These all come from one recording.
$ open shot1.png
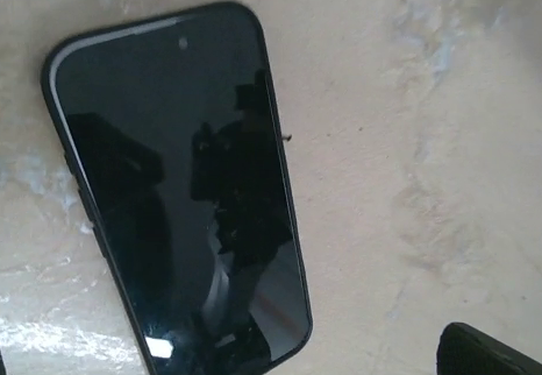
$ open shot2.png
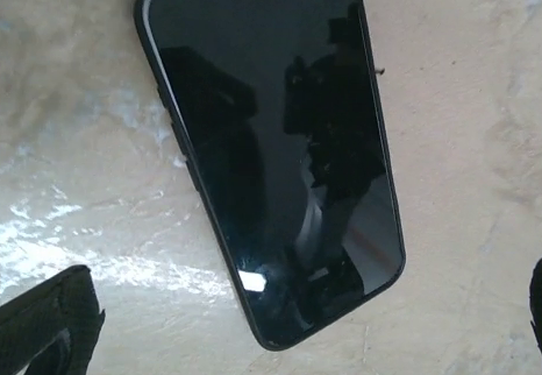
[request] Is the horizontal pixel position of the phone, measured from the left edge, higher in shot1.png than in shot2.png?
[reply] no
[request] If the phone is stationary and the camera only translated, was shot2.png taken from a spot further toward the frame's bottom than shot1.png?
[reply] yes
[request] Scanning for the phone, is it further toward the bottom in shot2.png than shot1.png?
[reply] no
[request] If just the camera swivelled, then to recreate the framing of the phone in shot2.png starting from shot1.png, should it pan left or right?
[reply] left
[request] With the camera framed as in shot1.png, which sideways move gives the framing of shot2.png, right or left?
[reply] left
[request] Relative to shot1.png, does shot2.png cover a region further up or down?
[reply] down
